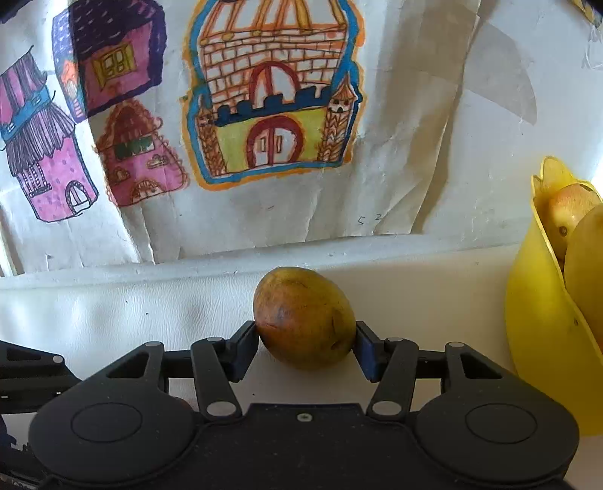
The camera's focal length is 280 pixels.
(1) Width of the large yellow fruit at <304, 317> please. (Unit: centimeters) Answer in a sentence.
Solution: For the large yellow fruit at <304, 317>, the width is 4.1cm.
